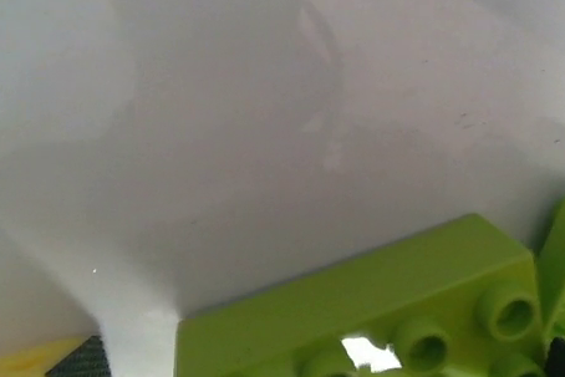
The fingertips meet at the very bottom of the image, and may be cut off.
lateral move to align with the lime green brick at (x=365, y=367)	Right by 7 millimeters.
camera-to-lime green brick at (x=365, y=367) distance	83 millimeters.
